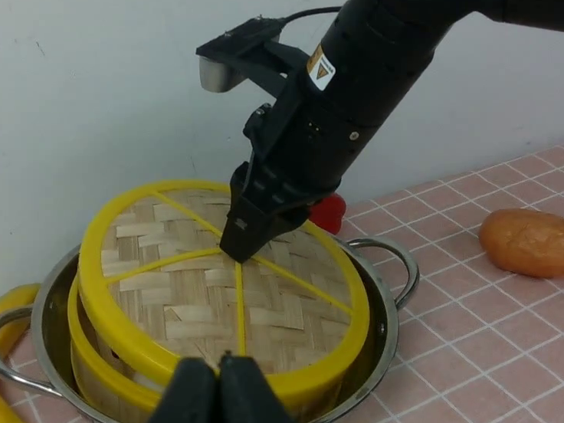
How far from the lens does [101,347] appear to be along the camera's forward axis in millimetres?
450

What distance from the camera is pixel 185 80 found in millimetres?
603

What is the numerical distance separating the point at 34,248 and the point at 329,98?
347 millimetres

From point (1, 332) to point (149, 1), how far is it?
288mm

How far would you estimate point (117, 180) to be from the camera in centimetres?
61.5

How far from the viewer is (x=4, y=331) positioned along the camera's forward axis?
0.528 metres

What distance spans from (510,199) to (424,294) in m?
0.232

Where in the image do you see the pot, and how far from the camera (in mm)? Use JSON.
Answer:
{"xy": [382, 321], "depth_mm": 529}

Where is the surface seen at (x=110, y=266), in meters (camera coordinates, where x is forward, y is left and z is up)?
(0.477, 0.120, -0.039)

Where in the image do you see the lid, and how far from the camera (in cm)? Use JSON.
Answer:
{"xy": [198, 306], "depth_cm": 46.5}

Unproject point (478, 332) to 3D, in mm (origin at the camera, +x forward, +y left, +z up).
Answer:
(633, -172, -107)

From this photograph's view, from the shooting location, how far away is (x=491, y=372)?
590 millimetres

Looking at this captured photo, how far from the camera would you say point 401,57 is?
35.3 centimetres

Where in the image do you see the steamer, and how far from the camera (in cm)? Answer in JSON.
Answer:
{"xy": [91, 359], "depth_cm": 44.8}

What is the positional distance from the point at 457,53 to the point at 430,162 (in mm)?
134

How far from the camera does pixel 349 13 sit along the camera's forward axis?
1.167 feet

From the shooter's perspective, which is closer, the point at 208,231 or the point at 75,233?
the point at 208,231

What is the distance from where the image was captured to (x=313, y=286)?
512 millimetres

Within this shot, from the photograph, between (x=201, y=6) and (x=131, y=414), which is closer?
(x=131, y=414)
